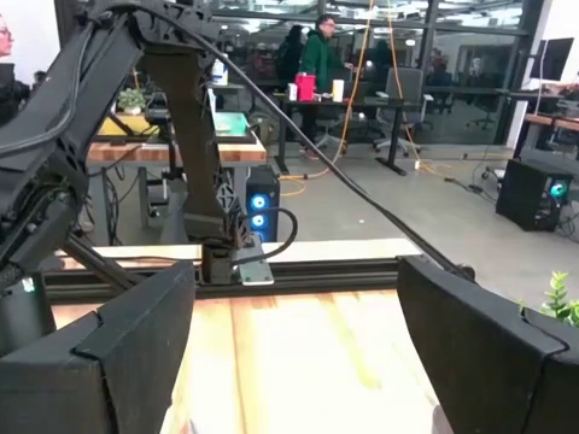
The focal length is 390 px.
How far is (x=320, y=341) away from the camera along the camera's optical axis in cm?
53.1

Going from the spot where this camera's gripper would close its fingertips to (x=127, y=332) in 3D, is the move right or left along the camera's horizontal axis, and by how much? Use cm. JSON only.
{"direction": "left", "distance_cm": 3.2}

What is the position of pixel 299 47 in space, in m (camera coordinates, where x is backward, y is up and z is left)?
(-3.855, 1.665, -0.096)

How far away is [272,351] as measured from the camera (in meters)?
0.51

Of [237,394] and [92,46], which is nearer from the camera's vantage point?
[92,46]

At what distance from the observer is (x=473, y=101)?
16.496 ft

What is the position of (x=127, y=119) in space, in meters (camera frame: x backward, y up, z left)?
(-1.712, 0.434, 0.726)

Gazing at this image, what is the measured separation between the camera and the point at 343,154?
4.88 m

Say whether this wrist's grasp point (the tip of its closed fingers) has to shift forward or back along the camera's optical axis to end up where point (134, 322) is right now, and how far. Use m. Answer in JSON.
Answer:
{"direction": "back", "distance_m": 0.041}

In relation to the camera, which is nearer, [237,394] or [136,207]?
[237,394]

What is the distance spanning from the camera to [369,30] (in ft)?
14.10

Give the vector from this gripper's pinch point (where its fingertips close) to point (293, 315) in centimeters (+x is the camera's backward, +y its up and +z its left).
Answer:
(-47.2, -12.7, -0.1)

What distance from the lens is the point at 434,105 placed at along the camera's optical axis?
496.6 cm

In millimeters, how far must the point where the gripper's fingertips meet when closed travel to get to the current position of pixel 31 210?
196

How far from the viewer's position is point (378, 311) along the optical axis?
60.4 cm

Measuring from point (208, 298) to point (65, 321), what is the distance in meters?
0.20

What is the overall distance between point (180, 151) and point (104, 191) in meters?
1.26

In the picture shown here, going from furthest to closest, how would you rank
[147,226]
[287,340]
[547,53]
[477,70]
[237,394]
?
[477,70], [547,53], [147,226], [287,340], [237,394]

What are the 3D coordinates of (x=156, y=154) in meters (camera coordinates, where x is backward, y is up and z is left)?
(-1.498, 0.241, 0.518)

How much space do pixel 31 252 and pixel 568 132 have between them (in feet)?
12.98

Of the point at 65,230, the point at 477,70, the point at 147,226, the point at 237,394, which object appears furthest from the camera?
the point at 477,70

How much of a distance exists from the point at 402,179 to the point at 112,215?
10.694 feet

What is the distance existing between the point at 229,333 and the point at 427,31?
4.93m

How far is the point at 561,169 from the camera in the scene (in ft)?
9.86

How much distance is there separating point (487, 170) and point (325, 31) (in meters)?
2.25

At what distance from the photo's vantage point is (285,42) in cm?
387.3

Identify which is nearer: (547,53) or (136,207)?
(136,207)
